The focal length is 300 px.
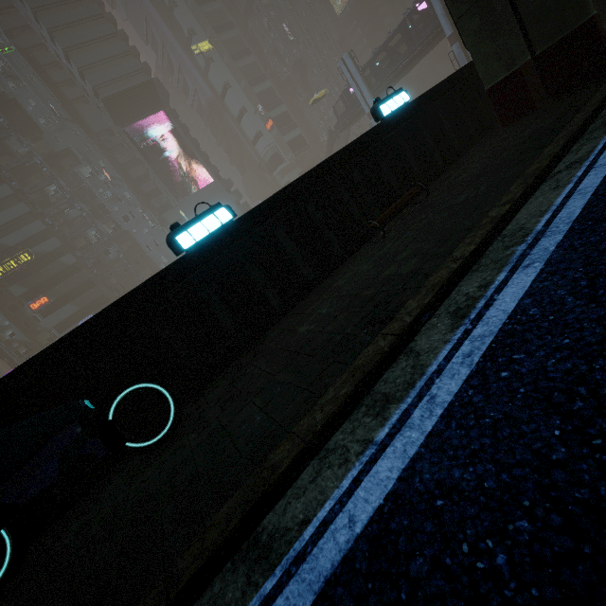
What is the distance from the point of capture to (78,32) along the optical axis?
46625 millimetres

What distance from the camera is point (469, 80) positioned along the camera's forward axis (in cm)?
872

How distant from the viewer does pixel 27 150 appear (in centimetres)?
4509

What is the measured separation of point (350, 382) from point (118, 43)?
6990 centimetres

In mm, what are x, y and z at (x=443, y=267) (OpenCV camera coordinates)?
(1574, -398, 3393)

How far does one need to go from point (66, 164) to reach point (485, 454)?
67.4m

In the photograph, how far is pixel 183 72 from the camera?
76.6 metres

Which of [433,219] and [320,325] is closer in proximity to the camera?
[320,325]

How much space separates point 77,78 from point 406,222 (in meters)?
67.6

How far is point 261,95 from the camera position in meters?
69.2

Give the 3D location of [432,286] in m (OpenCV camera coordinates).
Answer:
(1.36, -0.17, 3.18)

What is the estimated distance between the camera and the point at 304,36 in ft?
235

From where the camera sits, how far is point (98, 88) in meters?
47.5

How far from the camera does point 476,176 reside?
5.84m

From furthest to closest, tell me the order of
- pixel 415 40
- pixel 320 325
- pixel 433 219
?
pixel 415 40
pixel 433 219
pixel 320 325

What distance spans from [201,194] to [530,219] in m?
60.7

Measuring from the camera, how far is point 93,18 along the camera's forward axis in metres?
47.8

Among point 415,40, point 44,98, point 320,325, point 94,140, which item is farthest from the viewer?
point 94,140

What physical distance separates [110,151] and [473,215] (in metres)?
66.7

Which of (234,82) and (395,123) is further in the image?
(234,82)

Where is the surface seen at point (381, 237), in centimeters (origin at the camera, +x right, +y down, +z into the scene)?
(167, -141, 650)

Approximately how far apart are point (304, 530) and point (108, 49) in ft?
229
